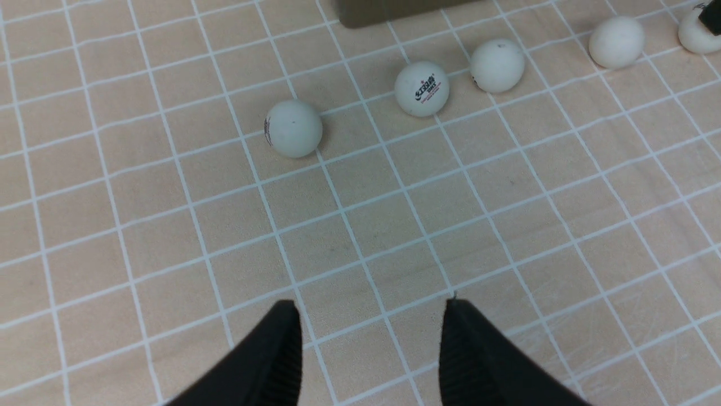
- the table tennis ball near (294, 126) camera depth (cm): 33.7
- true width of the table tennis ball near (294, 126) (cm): 3.9
